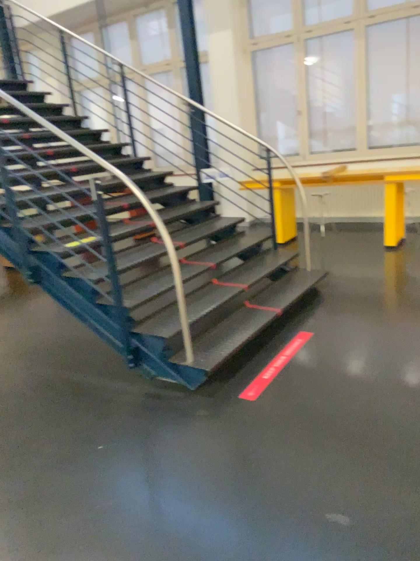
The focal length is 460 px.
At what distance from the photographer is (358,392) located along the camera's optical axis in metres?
2.67

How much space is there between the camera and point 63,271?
3322 millimetres

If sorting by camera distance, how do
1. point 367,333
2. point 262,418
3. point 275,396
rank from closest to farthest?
point 262,418, point 275,396, point 367,333

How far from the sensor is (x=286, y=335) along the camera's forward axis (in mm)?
3512

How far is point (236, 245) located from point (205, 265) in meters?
0.64

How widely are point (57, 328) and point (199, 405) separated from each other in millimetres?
2065

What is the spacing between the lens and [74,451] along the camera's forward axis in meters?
2.45

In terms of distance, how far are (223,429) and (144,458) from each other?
1.44ft

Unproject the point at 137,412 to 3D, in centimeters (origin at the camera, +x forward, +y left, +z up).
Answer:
(274, 42, -82)

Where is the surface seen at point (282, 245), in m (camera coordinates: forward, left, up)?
(4.81, -0.77, 0.30)

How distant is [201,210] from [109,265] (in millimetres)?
1907

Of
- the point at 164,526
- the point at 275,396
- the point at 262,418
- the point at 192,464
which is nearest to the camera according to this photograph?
the point at 164,526

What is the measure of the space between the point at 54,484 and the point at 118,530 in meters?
0.50

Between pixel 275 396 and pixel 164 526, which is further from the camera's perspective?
pixel 275 396

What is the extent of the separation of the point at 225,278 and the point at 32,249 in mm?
1565

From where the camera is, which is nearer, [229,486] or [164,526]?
[164,526]

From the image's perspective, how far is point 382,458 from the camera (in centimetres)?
214

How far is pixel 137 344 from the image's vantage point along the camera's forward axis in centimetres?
307

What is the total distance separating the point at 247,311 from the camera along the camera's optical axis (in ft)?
11.8

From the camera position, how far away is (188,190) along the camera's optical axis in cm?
484

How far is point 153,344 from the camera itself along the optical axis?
3.02 metres

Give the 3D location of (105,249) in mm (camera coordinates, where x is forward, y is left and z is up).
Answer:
(2949, 667, 157)

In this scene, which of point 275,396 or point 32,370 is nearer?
point 275,396
